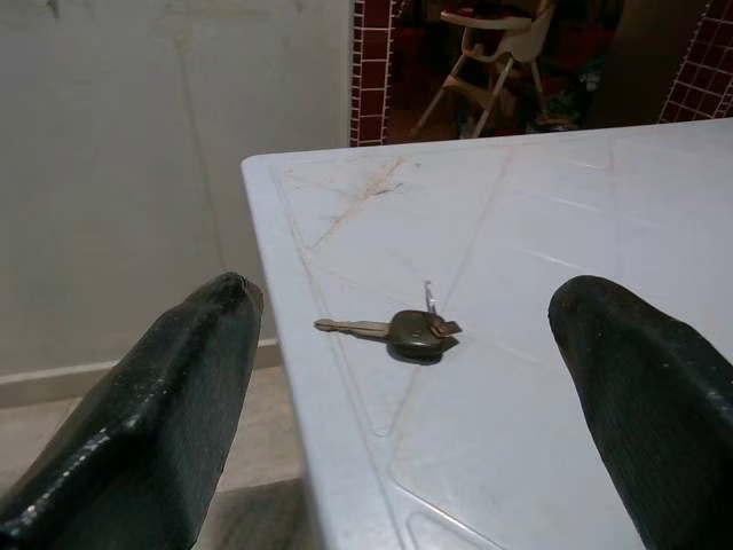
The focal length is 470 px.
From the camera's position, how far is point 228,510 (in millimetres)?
895

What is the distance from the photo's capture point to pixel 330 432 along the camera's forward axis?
22.8 centimetres

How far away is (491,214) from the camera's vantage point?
41.2cm

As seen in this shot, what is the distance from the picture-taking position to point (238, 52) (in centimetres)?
82.1

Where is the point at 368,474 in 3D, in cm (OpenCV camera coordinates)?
(0.2, 9.4, 21.1)

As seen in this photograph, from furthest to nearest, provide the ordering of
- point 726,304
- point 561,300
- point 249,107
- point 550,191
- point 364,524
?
point 249,107 > point 550,191 > point 726,304 > point 364,524 > point 561,300

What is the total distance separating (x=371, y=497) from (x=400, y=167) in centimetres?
35.3

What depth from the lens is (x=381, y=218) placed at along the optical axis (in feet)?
1.318

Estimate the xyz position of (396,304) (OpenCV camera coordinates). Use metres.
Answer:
(0.021, 0.024, 0.307)

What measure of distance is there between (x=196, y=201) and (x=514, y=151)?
0.642 m

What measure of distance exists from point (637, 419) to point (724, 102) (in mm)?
1369

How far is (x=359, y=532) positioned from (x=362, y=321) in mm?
126

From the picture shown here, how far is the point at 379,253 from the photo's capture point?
0.357 meters

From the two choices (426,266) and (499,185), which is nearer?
(426,266)

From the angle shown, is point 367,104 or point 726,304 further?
point 367,104

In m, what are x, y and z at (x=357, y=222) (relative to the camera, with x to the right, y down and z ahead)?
(-0.006, -0.038, 0.393)

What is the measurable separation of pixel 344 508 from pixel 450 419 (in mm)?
69

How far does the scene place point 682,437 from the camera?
0.064m

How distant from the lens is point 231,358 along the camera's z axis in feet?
0.277

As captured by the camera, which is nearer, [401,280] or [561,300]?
[561,300]

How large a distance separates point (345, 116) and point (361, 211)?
1.842ft

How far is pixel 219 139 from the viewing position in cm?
88.1

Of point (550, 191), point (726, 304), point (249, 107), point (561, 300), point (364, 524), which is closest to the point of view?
point (561, 300)
